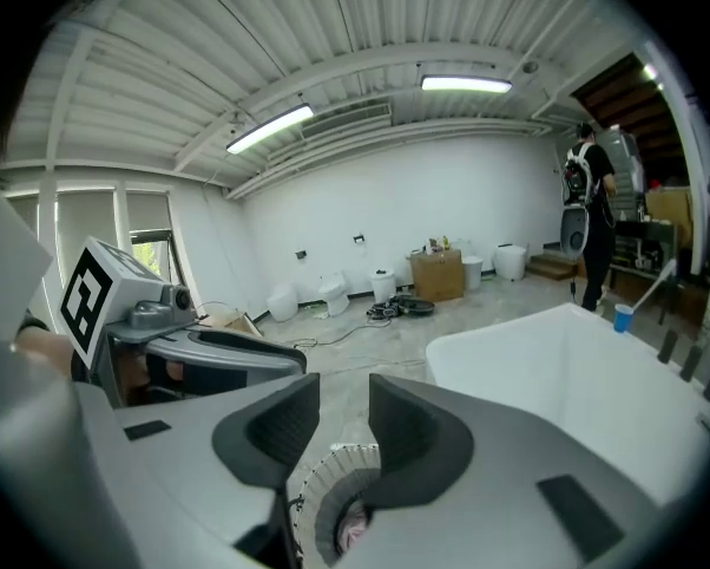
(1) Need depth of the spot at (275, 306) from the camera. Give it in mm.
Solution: approx. 2874 millimetres
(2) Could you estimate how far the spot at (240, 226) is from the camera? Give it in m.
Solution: approx. 3.050 metres
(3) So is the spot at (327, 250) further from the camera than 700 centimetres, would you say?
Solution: no
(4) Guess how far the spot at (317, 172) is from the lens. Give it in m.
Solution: approx. 2.837 metres
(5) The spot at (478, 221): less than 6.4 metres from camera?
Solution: yes
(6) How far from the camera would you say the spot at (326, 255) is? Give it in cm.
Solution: approx. 319.4 centimetres
